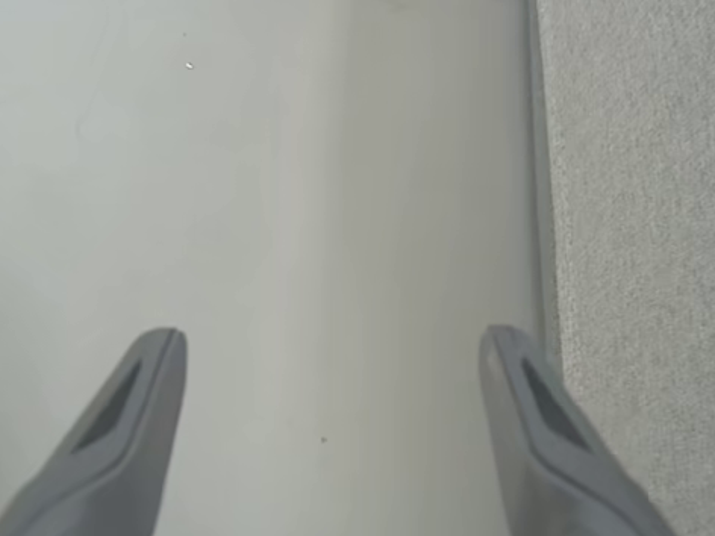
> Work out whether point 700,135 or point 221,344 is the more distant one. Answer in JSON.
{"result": "point 221,344"}
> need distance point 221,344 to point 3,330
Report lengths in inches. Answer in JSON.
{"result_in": 4.2}
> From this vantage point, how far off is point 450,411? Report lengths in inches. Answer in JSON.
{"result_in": 14.6}
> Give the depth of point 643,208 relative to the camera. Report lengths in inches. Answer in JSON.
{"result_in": 8.9}
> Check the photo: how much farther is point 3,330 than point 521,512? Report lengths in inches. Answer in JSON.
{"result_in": 10.8}
